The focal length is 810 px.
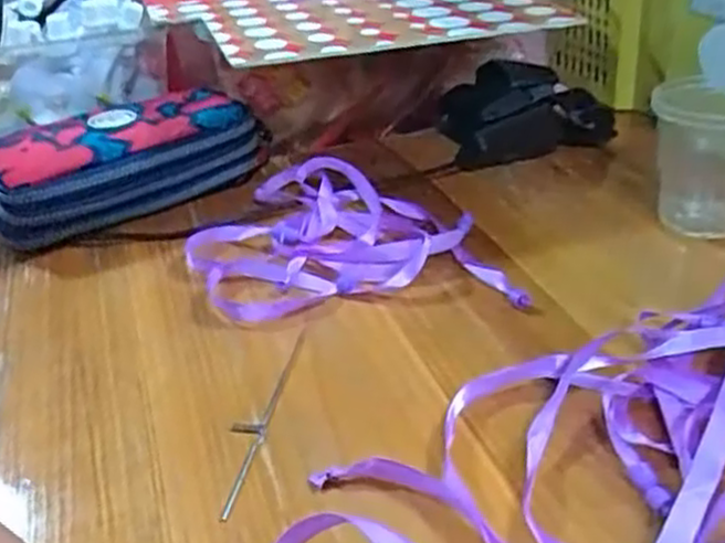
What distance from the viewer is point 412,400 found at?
355 millimetres

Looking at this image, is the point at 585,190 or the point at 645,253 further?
the point at 585,190

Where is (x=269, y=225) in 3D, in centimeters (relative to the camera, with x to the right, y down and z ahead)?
(-5.7, -2.7, 47.9)

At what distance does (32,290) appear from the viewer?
1.487 ft

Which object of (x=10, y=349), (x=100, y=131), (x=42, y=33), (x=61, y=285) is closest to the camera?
(x=10, y=349)

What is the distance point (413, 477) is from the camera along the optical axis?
1.008ft

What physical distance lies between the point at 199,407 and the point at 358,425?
0.239ft

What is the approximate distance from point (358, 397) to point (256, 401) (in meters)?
0.045

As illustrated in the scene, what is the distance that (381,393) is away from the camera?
1.179ft

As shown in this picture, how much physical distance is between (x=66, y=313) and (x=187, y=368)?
0.307 ft

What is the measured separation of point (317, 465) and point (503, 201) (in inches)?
9.93

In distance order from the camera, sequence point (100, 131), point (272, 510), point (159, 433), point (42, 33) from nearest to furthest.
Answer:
point (272, 510) → point (159, 433) → point (100, 131) → point (42, 33)

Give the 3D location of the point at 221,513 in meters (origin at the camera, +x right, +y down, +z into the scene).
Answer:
(-0.054, 0.092, 0.303)

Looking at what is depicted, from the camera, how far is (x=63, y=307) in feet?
1.433

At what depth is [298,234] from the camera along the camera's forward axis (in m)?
0.468

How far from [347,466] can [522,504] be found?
67 millimetres

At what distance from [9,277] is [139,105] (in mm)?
165

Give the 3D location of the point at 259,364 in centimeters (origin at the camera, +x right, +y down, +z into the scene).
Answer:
(-5.0, 4.5, 38.1)

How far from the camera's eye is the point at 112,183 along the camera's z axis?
489 mm

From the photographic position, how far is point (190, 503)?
306 mm

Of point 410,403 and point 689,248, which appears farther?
point 689,248

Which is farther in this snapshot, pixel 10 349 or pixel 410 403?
pixel 10 349

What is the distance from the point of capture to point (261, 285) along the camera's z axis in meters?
0.438
